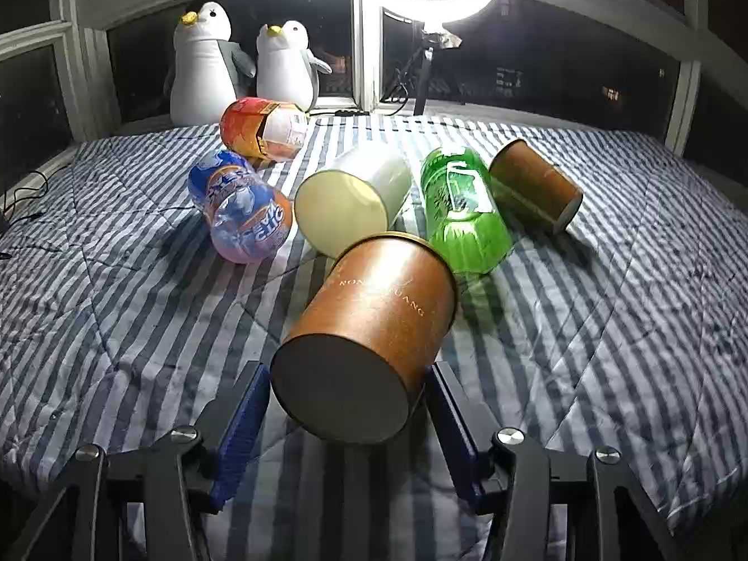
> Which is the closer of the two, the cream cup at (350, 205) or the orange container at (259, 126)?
The cream cup is closer to the camera.
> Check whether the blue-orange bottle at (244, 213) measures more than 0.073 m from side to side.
No.
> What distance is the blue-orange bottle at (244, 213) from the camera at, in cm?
I'd estimate 24.3 cm.
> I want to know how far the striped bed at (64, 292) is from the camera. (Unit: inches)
Roughly 9.7 in from the viewpoint.
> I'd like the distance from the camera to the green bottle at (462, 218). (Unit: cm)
22.6 cm, roughly.
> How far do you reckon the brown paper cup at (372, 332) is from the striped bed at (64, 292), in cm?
It's about 30.7 cm.
